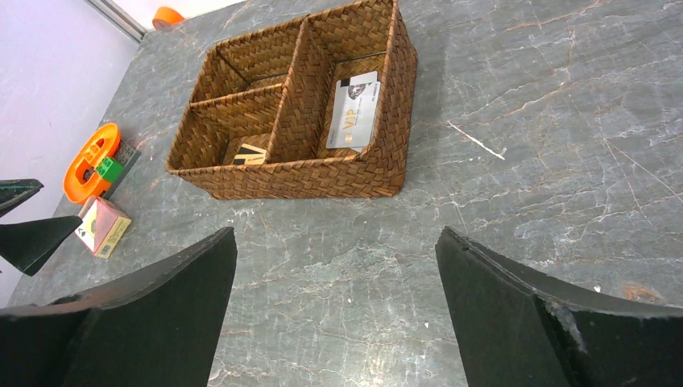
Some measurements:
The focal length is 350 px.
In camera coordinates, pixel (290, 314) has a depth of 33.9cm.
In camera coordinates, the dark card at (251, 156) has a depth of 44.7cm.
In camera coordinates, the silver VIP card at (353, 113) has a depth of 39.6cm.
In camera coordinates, pixel (305, 33) has a depth of 38.3cm.
In camera coordinates, pixel (290, 72) has a depth of 35.6cm.
In camera coordinates, pixel (255, 305) has a depth of 36.1cm.
